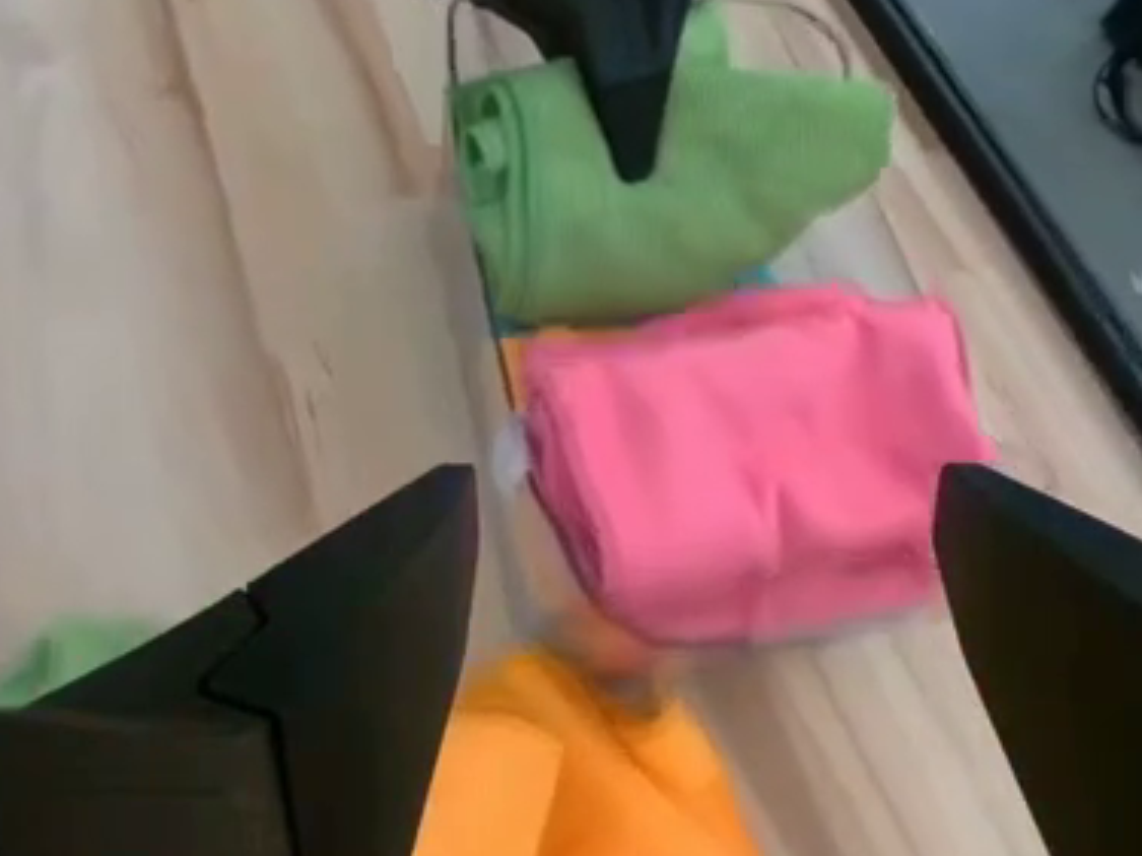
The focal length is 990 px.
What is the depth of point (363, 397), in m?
0.381
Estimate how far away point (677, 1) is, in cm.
30.5
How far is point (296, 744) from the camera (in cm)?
6.1
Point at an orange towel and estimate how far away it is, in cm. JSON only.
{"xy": [580, 784], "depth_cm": 29.5}
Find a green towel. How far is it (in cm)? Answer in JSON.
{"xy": [607, 251], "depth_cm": 32.6}
